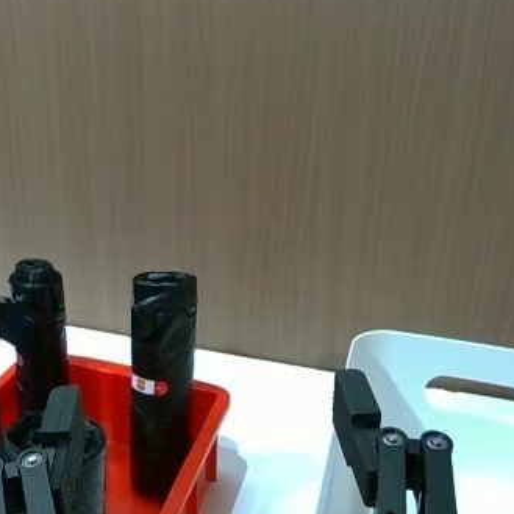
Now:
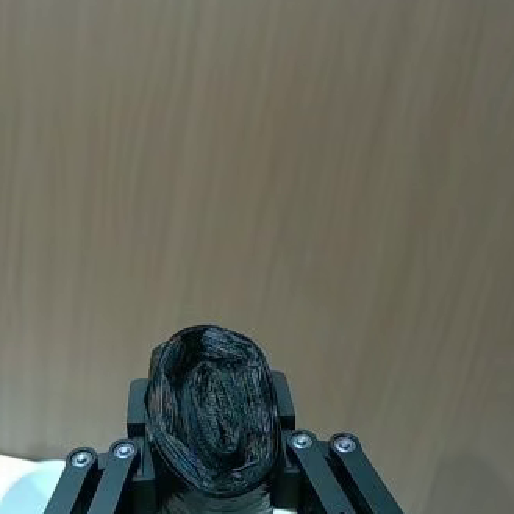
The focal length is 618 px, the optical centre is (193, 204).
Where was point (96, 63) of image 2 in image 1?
[382, 14]
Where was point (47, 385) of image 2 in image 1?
[337, 298]
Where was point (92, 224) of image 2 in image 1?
[379, 151]
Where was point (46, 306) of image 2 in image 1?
[337, 228]
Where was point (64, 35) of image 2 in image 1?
out of view
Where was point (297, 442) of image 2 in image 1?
on the gripper
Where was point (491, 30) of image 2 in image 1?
out of view
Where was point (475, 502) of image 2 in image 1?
out of view
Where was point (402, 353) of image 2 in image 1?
out of view
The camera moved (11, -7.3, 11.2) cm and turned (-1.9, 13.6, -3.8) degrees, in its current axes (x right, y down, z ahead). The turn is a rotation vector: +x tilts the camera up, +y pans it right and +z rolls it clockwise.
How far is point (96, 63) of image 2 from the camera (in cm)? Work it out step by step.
Match in image 1: (382, 14)
Lens distortion: small
Corrected for the turn = (382, 14) rotated by (1.9, -13.6, 3.8) degrees = (243, 8)
Shift in x = 243 - 96 = 147 px
Pixels from centre = 243 - 193 = 50 px
Depth = (focal length × move right - pixels from centre × move ahead) / shift = (618 × 11 - 50 × 11.2) / 147 = (6798 - 560) / 147 = 6238 / 147 = 42.4 cm
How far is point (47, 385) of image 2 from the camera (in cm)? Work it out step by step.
Match in image 1: (337, 298)
Lens distortion: small
Corrected for the turn = (337, 298) rotated by (1.9, -13.6, 3.8) degrees = (182, 279)
Shift in x = 182 - 47 = 135 px
Pixels from centre = 182 - 193 = -11 px
Depth = (focal length × move right - pixels from centre × move ahead) / shift = (618 × 11 - (-11) × 11.2) / 135 = (6798 - (-123.2)) / 135 = 6921.2 / 135 = 51.3 cm
